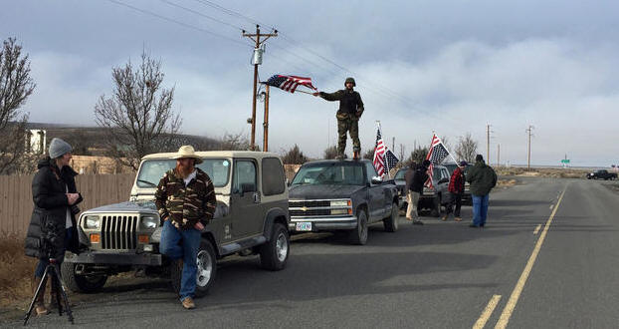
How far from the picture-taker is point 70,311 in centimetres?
536

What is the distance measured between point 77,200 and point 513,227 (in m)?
12.7

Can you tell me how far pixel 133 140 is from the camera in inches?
849

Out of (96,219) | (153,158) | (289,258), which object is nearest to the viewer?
(96,219)

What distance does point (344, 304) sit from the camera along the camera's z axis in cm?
629

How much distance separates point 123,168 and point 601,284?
21559 mm

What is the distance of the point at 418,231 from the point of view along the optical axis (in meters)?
14.0

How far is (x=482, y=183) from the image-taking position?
574 inches

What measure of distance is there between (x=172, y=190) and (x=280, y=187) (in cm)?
303

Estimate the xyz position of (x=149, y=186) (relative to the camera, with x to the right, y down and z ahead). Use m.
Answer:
(-2.38, 0.33, 7.61)

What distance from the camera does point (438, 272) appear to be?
327 inches

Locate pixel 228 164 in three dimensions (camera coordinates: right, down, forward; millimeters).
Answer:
(-1206, -7, 7605)

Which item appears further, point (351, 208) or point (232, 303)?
point (351, 208)

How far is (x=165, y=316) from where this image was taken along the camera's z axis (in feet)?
18.7

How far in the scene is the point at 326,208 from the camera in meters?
10.8

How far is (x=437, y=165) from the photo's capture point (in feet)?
64.0

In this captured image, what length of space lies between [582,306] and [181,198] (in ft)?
16.3

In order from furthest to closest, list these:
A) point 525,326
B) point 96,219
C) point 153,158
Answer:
point 153,158, point 96,219, point 525,326

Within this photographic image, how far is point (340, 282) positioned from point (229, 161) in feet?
8.01

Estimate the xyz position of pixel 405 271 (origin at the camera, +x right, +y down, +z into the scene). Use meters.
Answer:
(1.58, 1.75, 8.39)

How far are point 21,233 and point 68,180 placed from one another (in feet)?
20.7

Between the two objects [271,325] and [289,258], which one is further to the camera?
[289,258]

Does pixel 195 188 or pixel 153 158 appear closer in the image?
pixel 195 188
